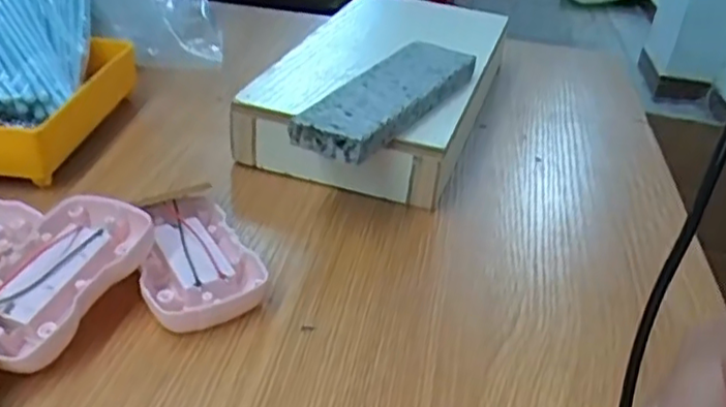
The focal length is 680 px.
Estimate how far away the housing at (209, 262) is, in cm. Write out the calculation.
Opposite edges: (203, 196), (203, 329)
True span ≈ 6.6 cm
Span in pixels = 329 - 196 = 133 px
Distance from the camera = focal length * true span / span in pixels = 680 * 6.6 / 133 = 33.7 cm
